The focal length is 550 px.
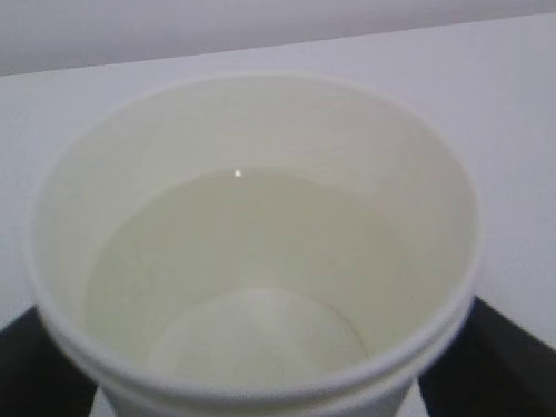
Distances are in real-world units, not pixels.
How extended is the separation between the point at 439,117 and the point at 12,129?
20.2 cm

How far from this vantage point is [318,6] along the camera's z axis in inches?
13.60

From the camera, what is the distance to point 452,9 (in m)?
0.376

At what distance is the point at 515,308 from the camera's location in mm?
178

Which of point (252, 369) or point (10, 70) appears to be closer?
point (252, 369)

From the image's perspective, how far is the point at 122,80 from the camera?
0.290m

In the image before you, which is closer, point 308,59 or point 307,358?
point 307,358

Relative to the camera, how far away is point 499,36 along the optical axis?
338mm

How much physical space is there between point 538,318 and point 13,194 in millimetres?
192

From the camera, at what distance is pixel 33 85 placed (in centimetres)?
28.6

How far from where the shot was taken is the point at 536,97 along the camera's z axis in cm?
28.1

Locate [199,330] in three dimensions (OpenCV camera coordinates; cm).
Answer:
(-2.3, 3.5, 16.2)

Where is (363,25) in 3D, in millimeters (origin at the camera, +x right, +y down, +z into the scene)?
(57, -123, 365)

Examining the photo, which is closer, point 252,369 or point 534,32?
point 252,369

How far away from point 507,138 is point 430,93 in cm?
4.8

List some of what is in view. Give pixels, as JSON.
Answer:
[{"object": "cup", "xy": [255, 277]}]

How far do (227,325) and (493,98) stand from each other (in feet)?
0.627

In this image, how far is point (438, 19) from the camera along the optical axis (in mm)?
378
